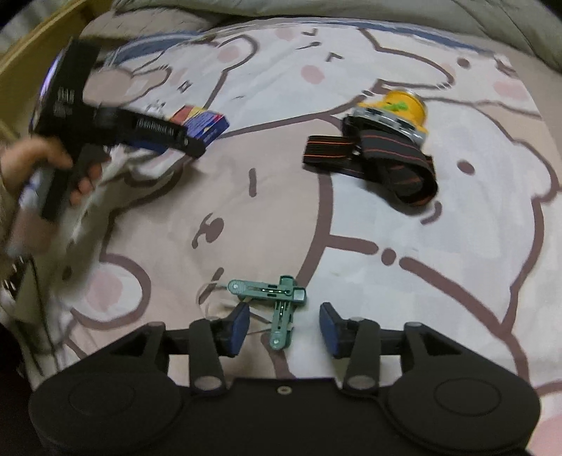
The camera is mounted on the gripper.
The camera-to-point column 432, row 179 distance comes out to 18 cm.
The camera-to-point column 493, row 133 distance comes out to 21 cm.
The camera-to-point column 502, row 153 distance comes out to 20 cm.
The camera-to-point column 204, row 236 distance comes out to 23 cm.
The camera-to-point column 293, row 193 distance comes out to 23 cm.
